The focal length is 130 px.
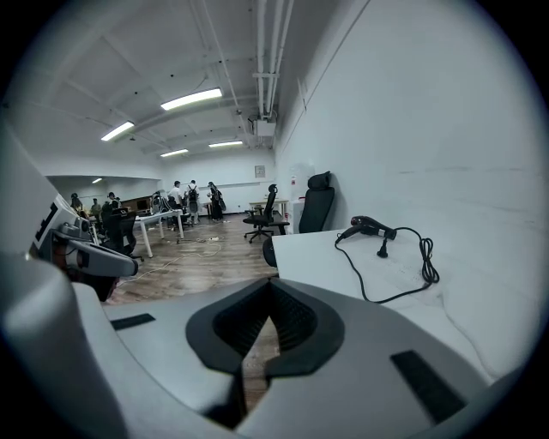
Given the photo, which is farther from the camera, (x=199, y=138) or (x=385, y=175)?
(x=199, y=138)

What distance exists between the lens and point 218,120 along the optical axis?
11.067ft

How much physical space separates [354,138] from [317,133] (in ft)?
2.25

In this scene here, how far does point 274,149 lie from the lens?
15.560 feet

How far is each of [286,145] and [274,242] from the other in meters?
3.08

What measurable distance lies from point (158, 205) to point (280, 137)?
3593 millimetres

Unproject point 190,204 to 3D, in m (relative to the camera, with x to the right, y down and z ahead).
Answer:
(-2.988, -0.440, 4.300)

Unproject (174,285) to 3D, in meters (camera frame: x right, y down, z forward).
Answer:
(-1.237, 0.870, 1.300)

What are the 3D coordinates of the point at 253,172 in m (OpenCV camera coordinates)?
(-0.734, -1.700, 4.867)

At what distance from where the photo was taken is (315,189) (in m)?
1.29

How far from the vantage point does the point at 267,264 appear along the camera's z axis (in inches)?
71.28

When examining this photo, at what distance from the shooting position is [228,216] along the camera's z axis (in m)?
5.29

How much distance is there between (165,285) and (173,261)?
68.9 cm

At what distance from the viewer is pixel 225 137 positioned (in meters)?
4.26

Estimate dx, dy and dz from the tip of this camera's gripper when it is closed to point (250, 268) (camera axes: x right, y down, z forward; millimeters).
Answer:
(-292, 677, 1616)

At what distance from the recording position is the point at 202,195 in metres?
4.94

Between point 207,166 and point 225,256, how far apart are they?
4231mm

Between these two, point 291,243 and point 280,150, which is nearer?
point 291,243

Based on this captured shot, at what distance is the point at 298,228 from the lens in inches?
59.37

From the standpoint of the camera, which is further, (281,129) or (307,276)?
(281,129)

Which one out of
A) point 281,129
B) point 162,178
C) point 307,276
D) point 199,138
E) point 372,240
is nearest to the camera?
point 307,276

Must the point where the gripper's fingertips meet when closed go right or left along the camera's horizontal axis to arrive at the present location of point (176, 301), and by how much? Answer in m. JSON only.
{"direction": "left", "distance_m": 0.044}

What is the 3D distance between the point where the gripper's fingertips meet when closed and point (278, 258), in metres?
0.36

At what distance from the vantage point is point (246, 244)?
2528 millimetres

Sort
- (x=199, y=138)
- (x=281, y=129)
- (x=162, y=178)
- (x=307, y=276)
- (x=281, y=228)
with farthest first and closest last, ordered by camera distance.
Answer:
(x=162, y=178)
(x=199, y=138)
(x=281, y=129)
(x=281, y=228)
(x=307, y=276)

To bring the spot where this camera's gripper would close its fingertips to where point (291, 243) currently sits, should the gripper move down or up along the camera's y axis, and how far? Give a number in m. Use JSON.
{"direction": "down", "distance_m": 0.070}

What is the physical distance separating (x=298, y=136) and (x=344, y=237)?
209.0cm
